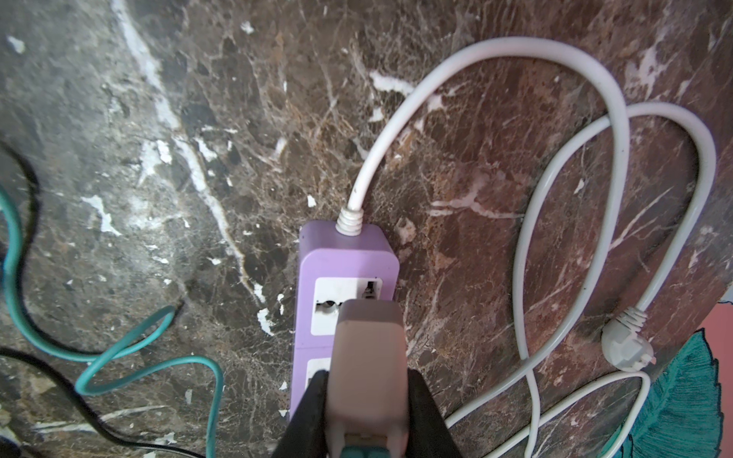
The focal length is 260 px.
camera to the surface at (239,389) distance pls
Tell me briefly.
That's 18.0 centimeters.
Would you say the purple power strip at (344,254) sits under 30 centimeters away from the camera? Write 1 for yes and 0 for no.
1
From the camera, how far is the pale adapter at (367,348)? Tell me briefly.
That's 8.6 centimeters.
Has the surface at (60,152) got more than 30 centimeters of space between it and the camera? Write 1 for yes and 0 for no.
0
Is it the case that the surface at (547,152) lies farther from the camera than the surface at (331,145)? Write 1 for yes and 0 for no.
1
